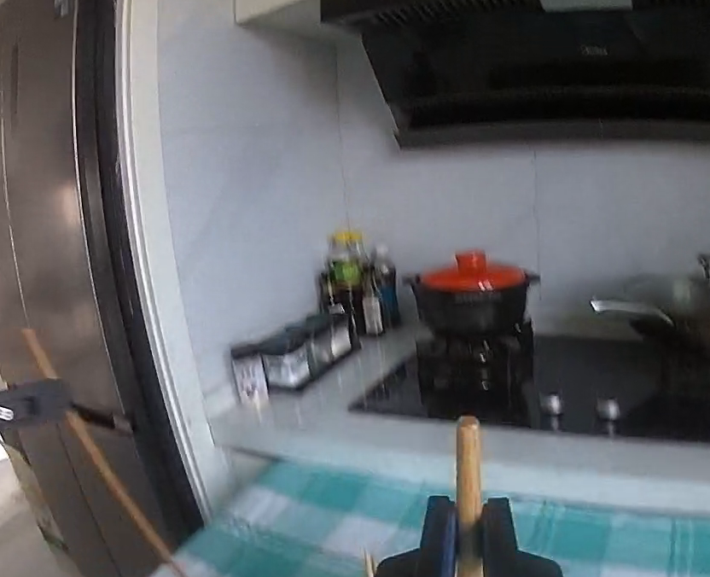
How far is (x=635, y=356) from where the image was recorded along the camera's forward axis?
2.983 ft

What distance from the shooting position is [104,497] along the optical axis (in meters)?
1.149

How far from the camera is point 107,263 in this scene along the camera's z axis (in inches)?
33.81

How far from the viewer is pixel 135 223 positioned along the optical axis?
2.617ft

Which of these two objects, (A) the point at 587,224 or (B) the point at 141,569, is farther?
(B) the point at 141,569

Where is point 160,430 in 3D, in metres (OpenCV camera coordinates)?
(-0.370, 0.246, 0.906)

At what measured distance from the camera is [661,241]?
983mm

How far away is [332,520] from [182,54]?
800 millimetres

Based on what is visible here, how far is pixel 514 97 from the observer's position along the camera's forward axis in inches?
37.96

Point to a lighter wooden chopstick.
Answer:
(466, 463)

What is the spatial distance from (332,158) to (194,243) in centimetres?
49.9

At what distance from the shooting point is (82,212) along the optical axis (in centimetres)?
87.8

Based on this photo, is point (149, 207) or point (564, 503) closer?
point (564, 503)

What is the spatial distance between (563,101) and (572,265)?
0.373 metres

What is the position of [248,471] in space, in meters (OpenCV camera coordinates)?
(-0.207, 0.328, 0.920)

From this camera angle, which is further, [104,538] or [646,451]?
[104,538]

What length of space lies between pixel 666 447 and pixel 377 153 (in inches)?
37.34

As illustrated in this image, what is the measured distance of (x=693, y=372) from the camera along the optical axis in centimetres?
70.4
